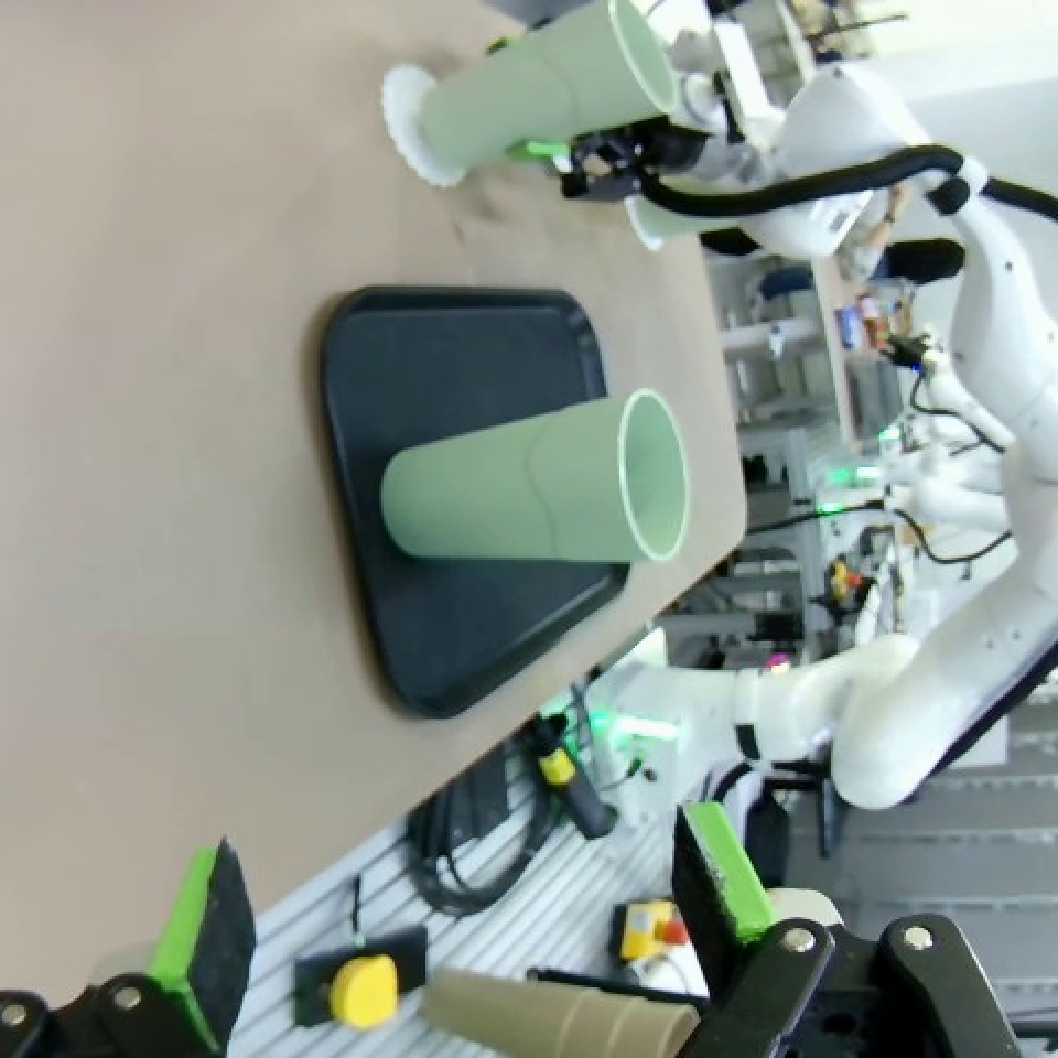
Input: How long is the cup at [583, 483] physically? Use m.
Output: Roughly 0.170m
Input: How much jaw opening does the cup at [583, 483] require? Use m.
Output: Roughly 0.071m
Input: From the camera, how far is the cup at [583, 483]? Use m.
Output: Roughly 0.368m
